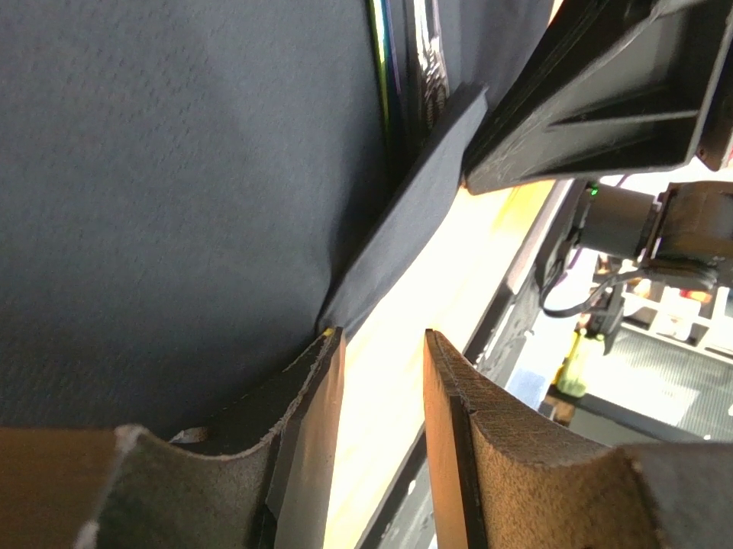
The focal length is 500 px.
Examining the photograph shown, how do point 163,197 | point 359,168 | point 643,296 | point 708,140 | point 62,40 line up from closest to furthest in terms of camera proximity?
point 62,40 < point 163,197 < point 359,168 < point 708,140 < point 643,296

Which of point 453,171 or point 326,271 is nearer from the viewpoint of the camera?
point 326,271

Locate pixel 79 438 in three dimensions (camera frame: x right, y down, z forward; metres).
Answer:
(-0.019, 0.011, 0.033)

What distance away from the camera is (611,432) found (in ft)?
12.451

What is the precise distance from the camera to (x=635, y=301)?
4.267 meters

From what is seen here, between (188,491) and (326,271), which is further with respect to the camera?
(326,271)

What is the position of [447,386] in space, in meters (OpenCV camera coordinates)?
(0.016, 0.022, 0.097)

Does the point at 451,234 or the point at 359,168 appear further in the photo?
the point at 451,234

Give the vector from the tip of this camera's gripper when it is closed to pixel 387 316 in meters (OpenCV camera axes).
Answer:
(0.003, -0.005, 0.035)

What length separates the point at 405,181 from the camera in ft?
0.468

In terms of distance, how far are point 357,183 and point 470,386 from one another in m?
0.067

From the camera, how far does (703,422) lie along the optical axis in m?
3.714

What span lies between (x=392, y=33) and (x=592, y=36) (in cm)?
7.0

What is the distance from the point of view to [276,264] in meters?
0.119

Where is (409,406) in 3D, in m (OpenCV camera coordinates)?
(0.022, 0.066, 0.245)

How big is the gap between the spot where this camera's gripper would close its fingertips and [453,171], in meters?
0.070

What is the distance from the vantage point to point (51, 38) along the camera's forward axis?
0.065 m

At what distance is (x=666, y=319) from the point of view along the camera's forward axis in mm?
4203

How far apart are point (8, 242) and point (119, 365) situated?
0.030m

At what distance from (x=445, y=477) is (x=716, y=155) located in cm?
15.0

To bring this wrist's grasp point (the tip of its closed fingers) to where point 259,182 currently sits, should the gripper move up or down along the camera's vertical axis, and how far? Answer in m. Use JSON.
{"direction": "up", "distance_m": 0.040}

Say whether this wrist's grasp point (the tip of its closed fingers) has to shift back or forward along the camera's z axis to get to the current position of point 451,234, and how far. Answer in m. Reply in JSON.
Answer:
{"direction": "forward", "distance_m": 0.065}

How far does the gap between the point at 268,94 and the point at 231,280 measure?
39 millimetres

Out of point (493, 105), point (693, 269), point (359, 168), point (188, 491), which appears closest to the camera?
point (188, 491)

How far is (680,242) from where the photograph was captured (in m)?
0.381

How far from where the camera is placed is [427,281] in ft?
0.686
